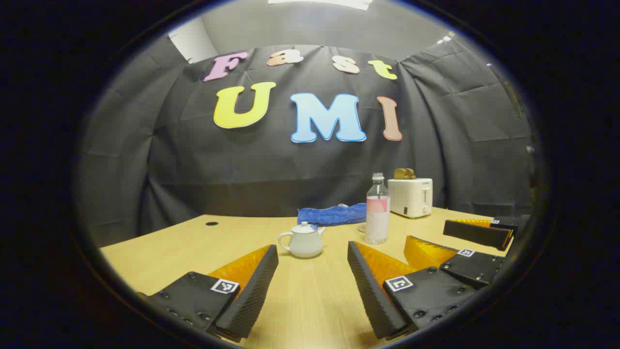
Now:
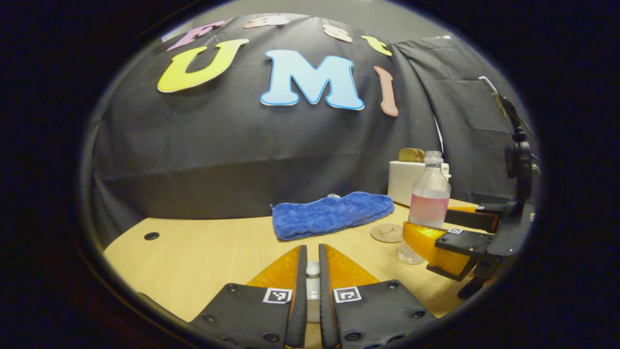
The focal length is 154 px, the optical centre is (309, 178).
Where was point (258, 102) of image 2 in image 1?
[289, 140]
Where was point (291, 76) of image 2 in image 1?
[311, 118]
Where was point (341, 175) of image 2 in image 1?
[349, 190]
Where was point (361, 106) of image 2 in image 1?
[364, 138]
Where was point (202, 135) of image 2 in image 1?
[253, 161]
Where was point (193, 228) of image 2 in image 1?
[241, 220]
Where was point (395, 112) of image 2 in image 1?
[398, 137]
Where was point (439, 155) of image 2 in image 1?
[380, 174]
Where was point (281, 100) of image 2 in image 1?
[305, 138]
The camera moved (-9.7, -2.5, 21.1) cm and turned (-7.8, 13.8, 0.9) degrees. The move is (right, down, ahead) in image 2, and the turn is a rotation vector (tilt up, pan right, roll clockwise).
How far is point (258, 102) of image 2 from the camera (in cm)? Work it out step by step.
Match in image 1: (289, 140)
Lens distortion: too large to triangulate
Estimated depth ≈ 39.8 cm
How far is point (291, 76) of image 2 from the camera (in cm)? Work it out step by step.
Match in image 1: (311, 118)
Lens distortion: too large to triangulate
Estimated depth ≈ 41.9 cm
